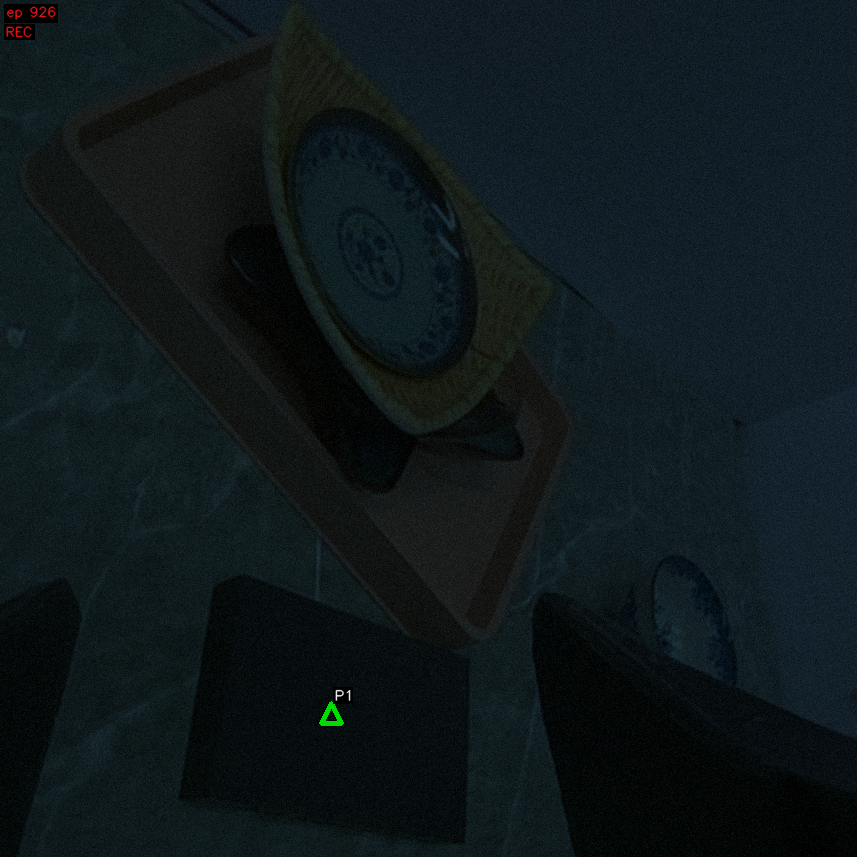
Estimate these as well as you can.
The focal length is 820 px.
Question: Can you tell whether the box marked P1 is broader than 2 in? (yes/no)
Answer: yes

